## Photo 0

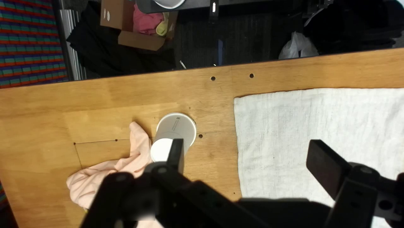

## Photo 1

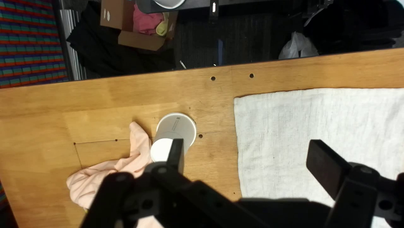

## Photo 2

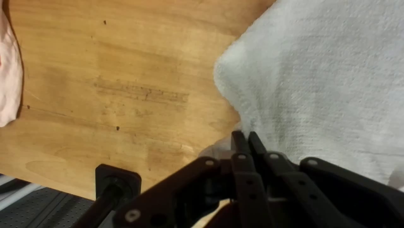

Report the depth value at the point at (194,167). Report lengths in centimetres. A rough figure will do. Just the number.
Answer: 12
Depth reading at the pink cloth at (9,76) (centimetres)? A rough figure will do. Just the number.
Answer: 33
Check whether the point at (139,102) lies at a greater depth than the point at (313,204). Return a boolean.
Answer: True
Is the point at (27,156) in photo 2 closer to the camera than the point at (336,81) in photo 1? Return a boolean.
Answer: True
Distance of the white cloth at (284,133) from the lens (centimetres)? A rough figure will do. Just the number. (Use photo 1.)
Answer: 51
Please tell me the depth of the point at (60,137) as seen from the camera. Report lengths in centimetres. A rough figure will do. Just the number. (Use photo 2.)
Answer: 37
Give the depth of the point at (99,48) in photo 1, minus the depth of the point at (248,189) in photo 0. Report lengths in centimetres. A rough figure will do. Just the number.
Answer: 72
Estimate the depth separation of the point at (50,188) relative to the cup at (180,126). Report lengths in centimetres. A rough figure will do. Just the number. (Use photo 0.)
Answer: 13
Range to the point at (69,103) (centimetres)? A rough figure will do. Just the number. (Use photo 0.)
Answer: 53
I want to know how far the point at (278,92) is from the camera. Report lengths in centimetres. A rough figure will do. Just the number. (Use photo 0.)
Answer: 49
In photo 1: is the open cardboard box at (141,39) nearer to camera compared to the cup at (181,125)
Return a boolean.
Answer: False
